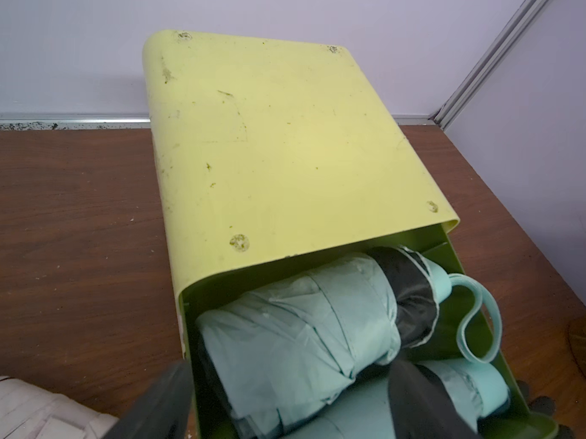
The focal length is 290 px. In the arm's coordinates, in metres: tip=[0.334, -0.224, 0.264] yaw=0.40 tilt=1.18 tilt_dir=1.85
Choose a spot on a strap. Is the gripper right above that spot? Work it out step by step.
Strap: pixel (460, 280)
Going straight down, the gripper lands at: (257, 391)
Offset right in the image ≈ 0.142 m
Offset up in the image ≈ 0.069 m
Image right, in the arm's axes = (cos(yaw), sin(yaw)) = (cos(0.40), sin(0.40)) = (0.921, 0.389)
Image up, in the arm's axes = (-sin(yaw), cos(yaw)) = (-0.389, 0.921)
Move = offset right * image right + offset up * image up = 0.142 * (0.921, 0.389) + 0.069 * (-0.389, 0.921) = (0.104, 0.119) m
Goal = tip + move = (0.334, -0.224) + (0.104, 0.119) = (0.438, -0.105) m
Distance to move = sqrt(0.104^2 + 0.119^2) = 0.158 m
Lined up (within 0.02 m)? 0.158 >= 0.02, so no
